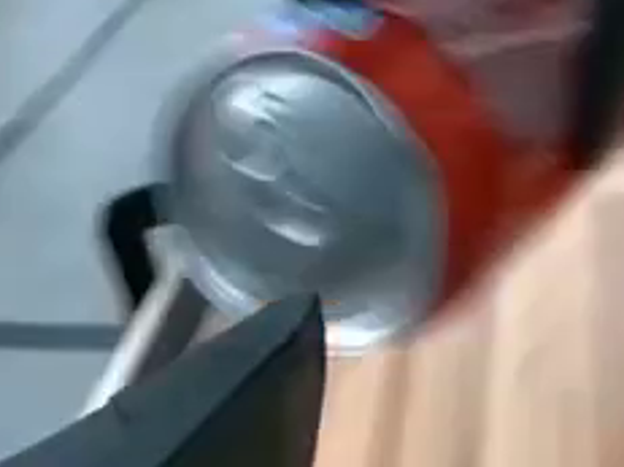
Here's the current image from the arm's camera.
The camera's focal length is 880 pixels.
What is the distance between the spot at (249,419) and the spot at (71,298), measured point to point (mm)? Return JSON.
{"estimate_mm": 2036}
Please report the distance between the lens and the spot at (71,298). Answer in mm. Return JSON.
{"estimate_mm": 2050}
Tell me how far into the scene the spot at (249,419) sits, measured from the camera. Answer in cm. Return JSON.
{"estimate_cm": 8.2}
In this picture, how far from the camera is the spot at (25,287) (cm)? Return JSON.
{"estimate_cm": 211.8}
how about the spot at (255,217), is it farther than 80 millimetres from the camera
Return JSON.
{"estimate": true}
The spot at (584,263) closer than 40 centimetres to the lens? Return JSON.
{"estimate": false}
